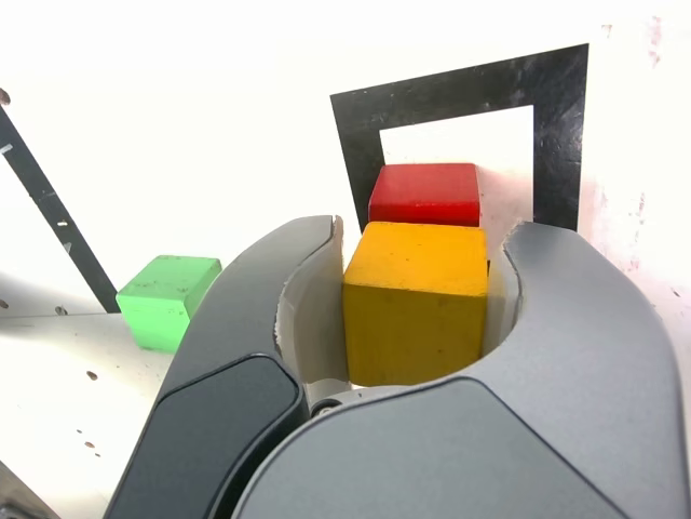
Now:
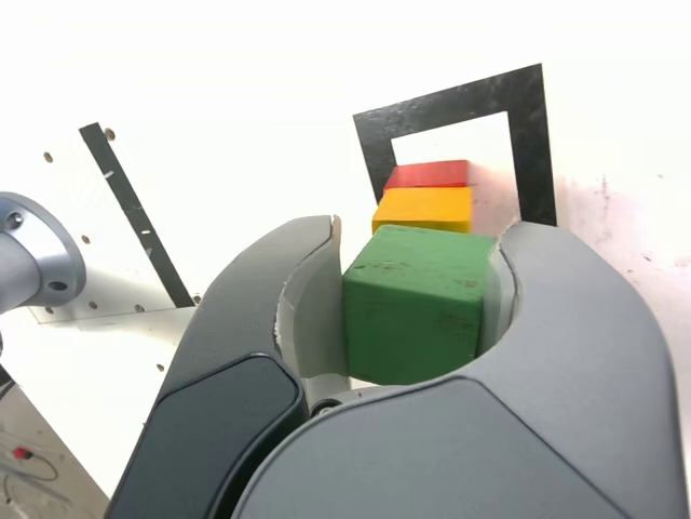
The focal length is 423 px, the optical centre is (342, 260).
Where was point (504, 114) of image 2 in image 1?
[530, 108]
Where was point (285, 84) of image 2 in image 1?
[240, 47]
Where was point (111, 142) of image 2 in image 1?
[6, 106]
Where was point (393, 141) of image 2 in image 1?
[382, 133]
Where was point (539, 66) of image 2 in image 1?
[584, 47]
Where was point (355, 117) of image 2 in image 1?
[334, 98]
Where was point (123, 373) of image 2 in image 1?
[48, 379]
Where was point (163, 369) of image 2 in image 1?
[96, 376]
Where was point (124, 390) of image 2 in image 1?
[51, 397]
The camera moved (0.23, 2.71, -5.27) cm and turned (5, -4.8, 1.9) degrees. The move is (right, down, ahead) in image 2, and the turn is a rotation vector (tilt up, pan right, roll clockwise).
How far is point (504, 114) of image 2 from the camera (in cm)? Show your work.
Same point in image 1: (530, 108)
Lens distortion: small
Without the rotation = (530, 108) rotated by (-5, 4.8, -1.9) degrees = (563, 137)
Parallax in x = 563 - 504 = 59 px
Pixels from centre = 563 - 342 = 221 px
Depth = (focal length · move right - pixels from centre · move ahead) / parallax = (423 · 0.23 - 221 · (-5.27)) / 59 = (97.29 - (-1164.67)) / 59 = 1261.96 / 59 = 21.4 cm
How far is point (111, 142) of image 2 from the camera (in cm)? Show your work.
Same point in image 1: (6, 106)
Lens distortion: small
Without the rotation = (6, 106) rotated by (-5, 4.8, -1.9) degrees = (64, 164)
Parallax in x = 64 - 111 = -47 px
Pixels from centre = 64 - 342 = -278 px
Depth = (focal length · move right - pixels from centre · move ahead) / parallax = (423 · 0.23 - (-278) · (-5.27)) / (-47) = (97.29 - 1465.06) / (-47) = -1367.77 / (-47) = 29.1 cm
